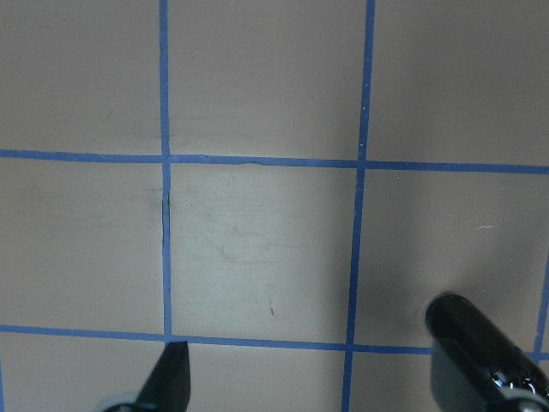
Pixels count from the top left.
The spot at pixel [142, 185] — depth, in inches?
19.6 inches
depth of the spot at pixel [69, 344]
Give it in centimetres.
53.5 centimetres
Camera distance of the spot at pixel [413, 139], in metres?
0.473 metres
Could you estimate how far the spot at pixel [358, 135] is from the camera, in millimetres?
476 millimetres
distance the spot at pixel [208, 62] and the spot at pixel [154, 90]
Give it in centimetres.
7.3 centimetres
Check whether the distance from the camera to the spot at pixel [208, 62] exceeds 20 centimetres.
yes
